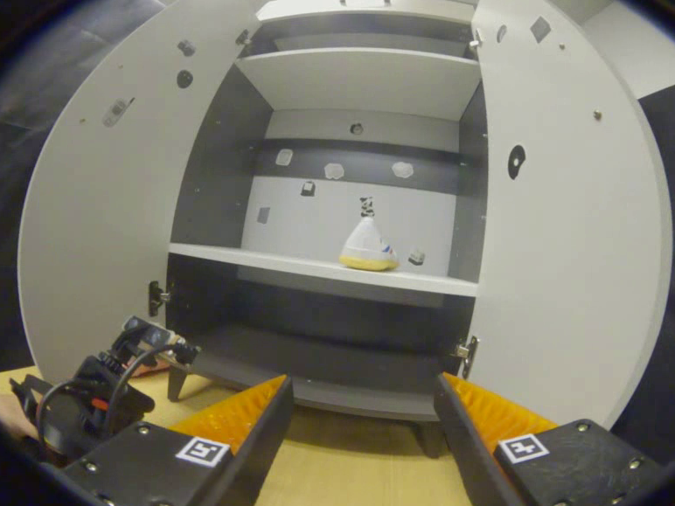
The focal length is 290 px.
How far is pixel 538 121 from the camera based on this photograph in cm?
18.4

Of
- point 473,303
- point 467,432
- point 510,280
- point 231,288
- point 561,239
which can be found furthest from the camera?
point 231,288

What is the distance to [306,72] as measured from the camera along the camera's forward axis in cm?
49.8

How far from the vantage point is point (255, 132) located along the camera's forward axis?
62.6 centimetres

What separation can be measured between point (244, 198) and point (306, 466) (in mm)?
647

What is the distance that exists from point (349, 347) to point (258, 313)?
24.0 centimetres

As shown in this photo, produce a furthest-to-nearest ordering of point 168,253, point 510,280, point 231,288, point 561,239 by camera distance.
point 231,288 > point 168,253 > point 510,280 > point 561,239

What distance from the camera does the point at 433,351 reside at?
55.7 cm

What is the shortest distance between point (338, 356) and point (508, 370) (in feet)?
1.17

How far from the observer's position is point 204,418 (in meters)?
0.09

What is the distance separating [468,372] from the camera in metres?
0.28

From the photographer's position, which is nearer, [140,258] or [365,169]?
[140,258]

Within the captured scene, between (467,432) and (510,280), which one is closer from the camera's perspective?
(467,432)

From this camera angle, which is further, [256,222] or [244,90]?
[256,222]

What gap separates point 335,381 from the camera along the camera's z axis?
1.278 ft

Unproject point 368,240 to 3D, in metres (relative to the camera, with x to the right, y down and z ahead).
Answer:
(0.042, -0.019, 0.375)

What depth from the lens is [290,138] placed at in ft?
2.19

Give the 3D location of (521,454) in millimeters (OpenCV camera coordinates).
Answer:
(53, 68, 47)

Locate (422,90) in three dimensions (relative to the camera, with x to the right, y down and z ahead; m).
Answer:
(0.178, -0.415, 0.503)

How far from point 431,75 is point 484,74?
0.15 meters

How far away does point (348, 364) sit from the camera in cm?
46.3

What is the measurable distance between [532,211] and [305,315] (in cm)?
52.6

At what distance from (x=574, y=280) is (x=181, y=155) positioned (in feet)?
1.76
